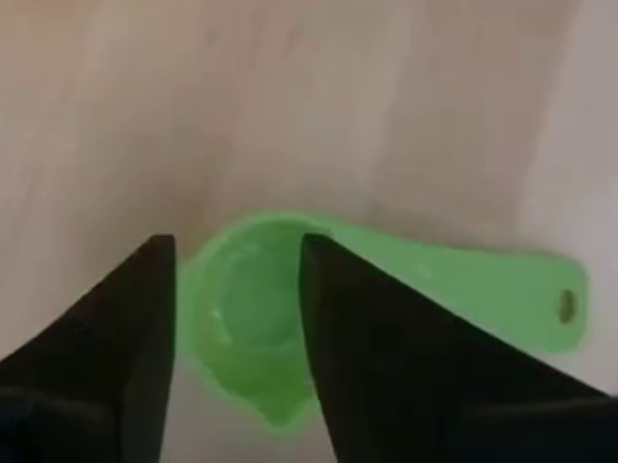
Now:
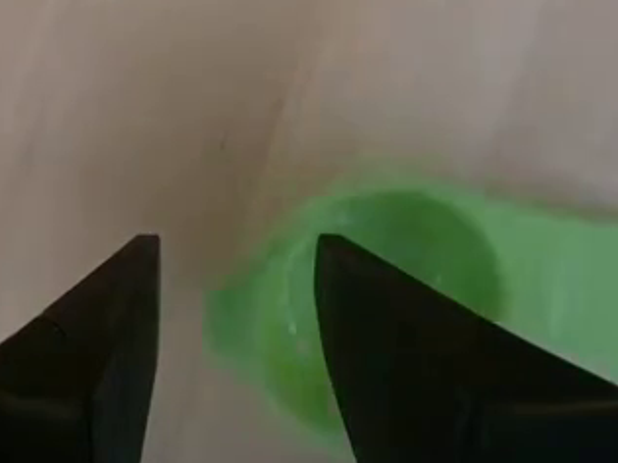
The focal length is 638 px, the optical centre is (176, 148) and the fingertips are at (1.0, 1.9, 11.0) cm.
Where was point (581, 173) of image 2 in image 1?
[431, 210]
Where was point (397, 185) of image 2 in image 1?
[293, 220]
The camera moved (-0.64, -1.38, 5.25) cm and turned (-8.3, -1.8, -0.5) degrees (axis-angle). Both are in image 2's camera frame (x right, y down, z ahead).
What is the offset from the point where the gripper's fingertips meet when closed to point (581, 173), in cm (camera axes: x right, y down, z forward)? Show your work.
In image 1: (431, 210)
Lens distortion: small
With the camera's turn undone = (431, 210) rotated by (8.3, 1.8, 0.5) degrees = (453, 120)
Shift in x = 453 - 581 = -128 px
Pixels from centre = 453 - 176 = 277 px
Depth = (focal length * move right - pixels from centre * move ahead) / shift = (638 * (-0.64) - 277 * 5.25) / (-128) = (-408.32 - 1454.25) / (-128) = -1862.57 / (-128) = 14.6 cm
Right of the camera = (x - centre x) * depth / focal length = (581 - 176) * 14.6 / 638 = 9.3 cm
Down from the camera = (y - centre y) * depth / focal length = (173 - 148) * 14.6 / 638 = 0.6 cm
Offset = (right, down, depth) - fingertips = (9.3, 0.6, 14.6) - (1.0, 1.9, 11.0) = (8.3, -1.3, 3.6) cm
Between the fingers? no
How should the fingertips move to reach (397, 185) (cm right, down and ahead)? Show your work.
In image 1: (293, 220)
Lens distortion: small
With the camera's turn undone = (293, 220) rotated by (8.3, 1.8, 0.5) degrees = (313, 129)
Shift in x = 313 - 397 = -84 px
Pixels from centre = 313 - 176 = 137 px
Depth = (focal length * move right - pixels from centre * move ahead) / shift = (638 * (-0.64) - 137 * 5.25) / (-84) = (-408.32 - 719.25) / (-84) = -1127.57 / (-84) = 13.4 cm
Right of the camera = (x - centre x) * depth / focal length = (397 - 176) * 13.4 / 638 = 4.6 cm
Down from the camera = (y - centre y) * depth / focal length = (185 - 148) * 13.4 / 638 = 0.8 cm
Offset = (right, down, depth) - fingertips = (4.6, 0.8, 13.4) - (1.0, 1.9, 11.0) = (3.6, -1.1, 2.4) cm
Between the fingers? no
